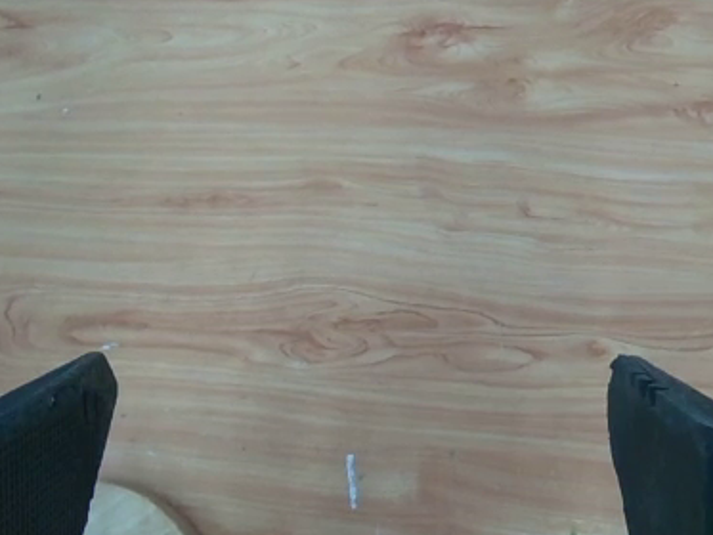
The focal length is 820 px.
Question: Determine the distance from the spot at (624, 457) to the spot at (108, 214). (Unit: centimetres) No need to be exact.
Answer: 41 cm or so.

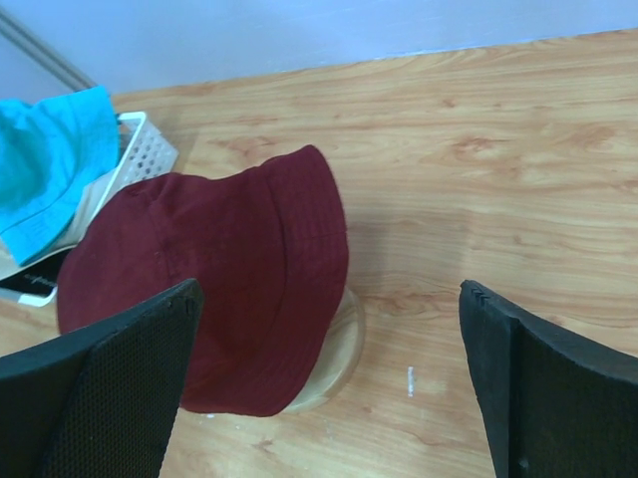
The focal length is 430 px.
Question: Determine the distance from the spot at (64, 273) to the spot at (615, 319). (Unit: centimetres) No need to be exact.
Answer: 41 cm or so.

